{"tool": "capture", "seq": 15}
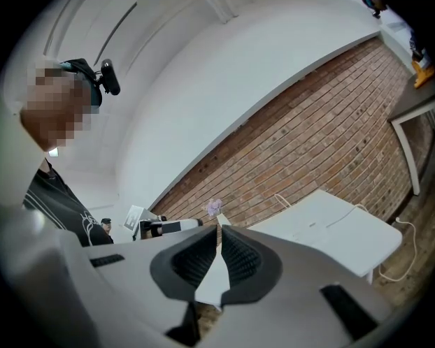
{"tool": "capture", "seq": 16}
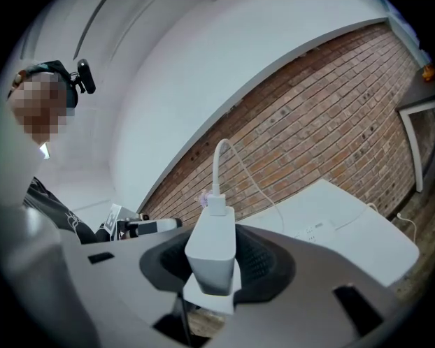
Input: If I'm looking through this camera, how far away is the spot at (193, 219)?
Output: around 1.026 metres
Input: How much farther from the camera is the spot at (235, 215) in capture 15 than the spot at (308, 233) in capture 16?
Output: 0.571 metres
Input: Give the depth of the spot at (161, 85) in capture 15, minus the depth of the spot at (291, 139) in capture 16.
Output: 0.610 metres
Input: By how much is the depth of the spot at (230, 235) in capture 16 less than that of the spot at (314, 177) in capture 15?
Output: 0.474 metres
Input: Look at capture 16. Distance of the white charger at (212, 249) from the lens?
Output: around 0.069 metres
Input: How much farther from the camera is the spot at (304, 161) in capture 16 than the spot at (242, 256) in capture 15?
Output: 0.448 metres
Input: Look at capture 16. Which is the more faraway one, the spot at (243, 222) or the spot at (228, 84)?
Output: the spot at (243, 222)
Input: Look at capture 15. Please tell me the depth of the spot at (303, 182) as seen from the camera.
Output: around 0.594 metres
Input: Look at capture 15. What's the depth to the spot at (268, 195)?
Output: around 0.706 metres
